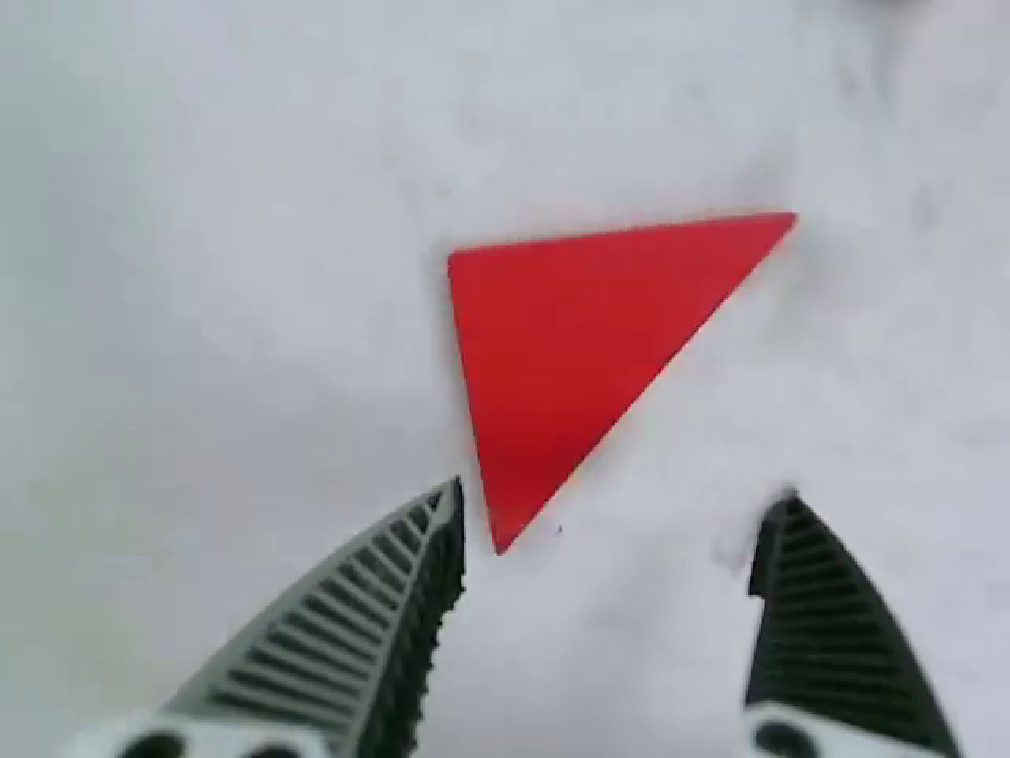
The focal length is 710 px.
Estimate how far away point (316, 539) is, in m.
0.18
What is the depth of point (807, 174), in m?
0.14
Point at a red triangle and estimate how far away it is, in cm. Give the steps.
Location: (592, 341)
Endpoints: (493, 247), (647, 384)
Apparent size = √((647 − 493)² + (384 − 247)²) = 206 px
Real size ≈ 4.4 cm
Distance from the camera = focal length × real size / apparent size = 710 × 4.4 / 206 = 15.2 cm
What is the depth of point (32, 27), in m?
0.14
